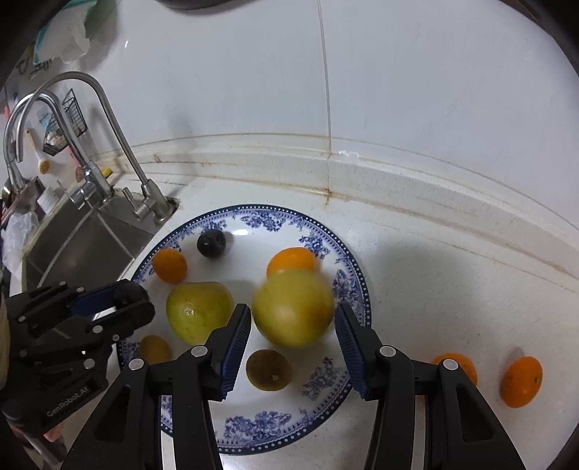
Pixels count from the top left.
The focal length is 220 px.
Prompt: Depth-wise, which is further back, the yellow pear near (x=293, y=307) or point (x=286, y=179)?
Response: Point (x=286, y=179)

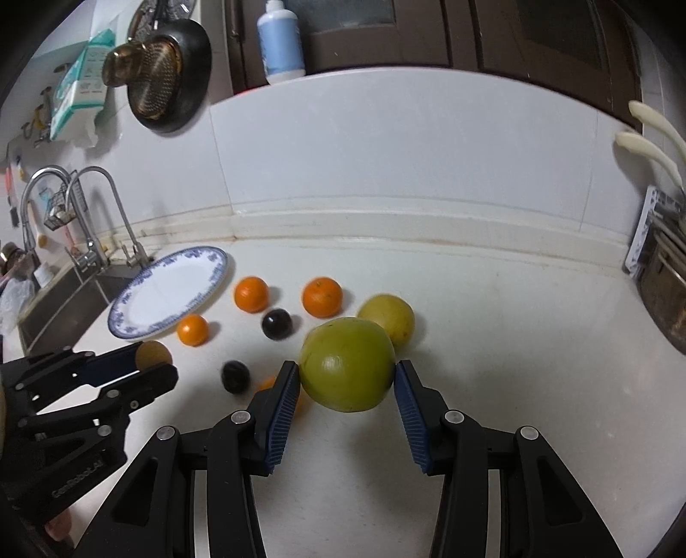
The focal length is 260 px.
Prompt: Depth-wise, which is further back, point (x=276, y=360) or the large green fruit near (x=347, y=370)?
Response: Point (x=276, y=360)

